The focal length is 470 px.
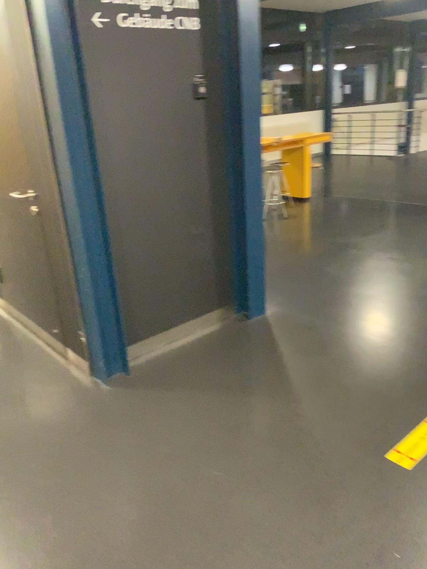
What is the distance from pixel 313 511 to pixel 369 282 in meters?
2.36

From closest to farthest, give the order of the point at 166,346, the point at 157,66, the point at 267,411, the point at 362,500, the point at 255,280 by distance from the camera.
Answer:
the point at 362,500 → the point at 267,411 → the point at 157,66 → the point at 166,346 → the point at 255,280

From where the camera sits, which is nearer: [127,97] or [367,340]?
[127,97]

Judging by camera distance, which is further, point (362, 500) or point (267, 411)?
point (267, 411)

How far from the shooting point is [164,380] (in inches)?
103

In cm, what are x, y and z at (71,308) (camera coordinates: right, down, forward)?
(-83, 18, 279)

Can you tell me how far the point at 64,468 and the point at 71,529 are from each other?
33 centimetres

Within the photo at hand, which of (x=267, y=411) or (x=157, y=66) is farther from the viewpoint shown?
(x=157, y=66)

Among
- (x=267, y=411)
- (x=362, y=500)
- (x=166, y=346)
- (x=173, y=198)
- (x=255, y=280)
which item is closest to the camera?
(x=362, y=500)

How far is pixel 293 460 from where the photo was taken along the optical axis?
1.98m

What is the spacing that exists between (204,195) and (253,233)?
0.41 metres

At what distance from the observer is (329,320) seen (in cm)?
318

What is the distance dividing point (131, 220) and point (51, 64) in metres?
0.85

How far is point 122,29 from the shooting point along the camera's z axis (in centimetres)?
230

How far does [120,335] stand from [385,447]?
1435 millimetres

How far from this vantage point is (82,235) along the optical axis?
2.39m

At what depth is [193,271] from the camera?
2990 millimetres

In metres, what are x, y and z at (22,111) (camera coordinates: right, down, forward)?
(-1.02, -0.90, 2.54)

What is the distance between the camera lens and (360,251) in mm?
4500

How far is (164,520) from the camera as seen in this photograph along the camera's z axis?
5.69ft

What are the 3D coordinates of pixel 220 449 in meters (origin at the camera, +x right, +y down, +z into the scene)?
(0.03, 0.75, 2.07)

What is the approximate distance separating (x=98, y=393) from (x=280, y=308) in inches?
57.1

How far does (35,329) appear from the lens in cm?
338
